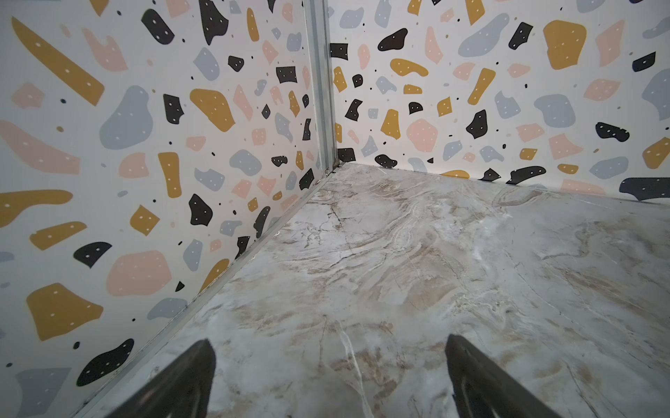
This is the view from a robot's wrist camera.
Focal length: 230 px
Q: Farther one, the surface at [376, 77] or the surface at [460, 253]?
A: surface at [376, 77]
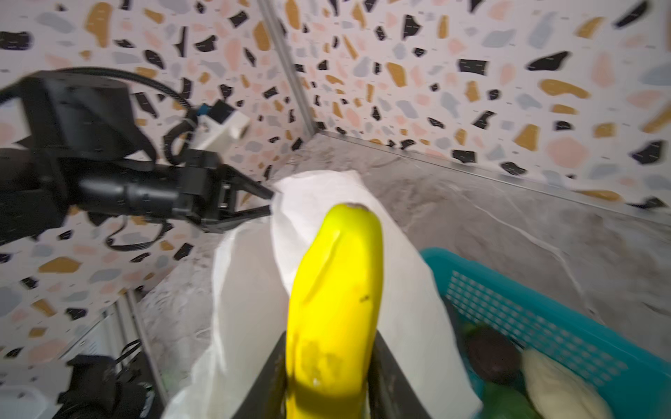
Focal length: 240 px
Q: Farther one, the surface at [320, 252] or the surface at [564, 162]?
A: surface at [564, 162]
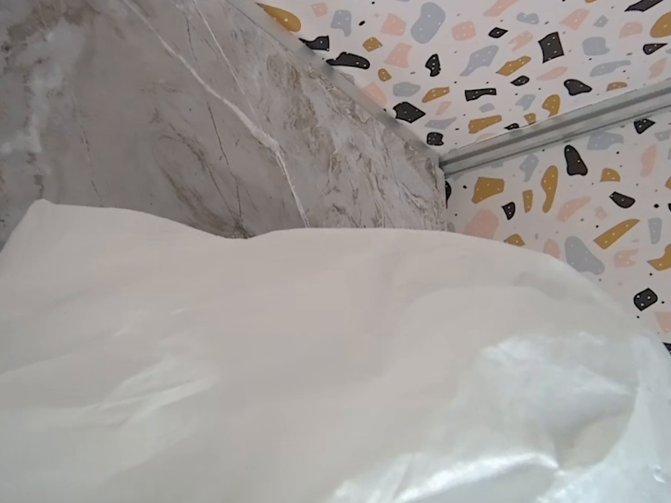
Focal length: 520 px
Q: Farther one, the surface at [282, 11] or the surface at [494, 90]?
A: surface at [494, 90]
